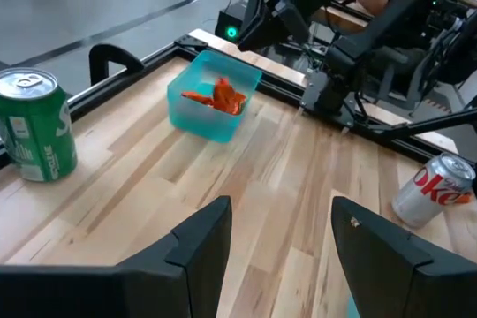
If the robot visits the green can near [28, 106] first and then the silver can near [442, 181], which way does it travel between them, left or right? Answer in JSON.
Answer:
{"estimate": "right"}
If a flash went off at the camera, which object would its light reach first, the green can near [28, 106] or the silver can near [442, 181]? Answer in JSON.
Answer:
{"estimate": "the green can"}
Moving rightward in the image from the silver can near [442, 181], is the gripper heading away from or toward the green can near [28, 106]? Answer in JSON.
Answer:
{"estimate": "away from"}
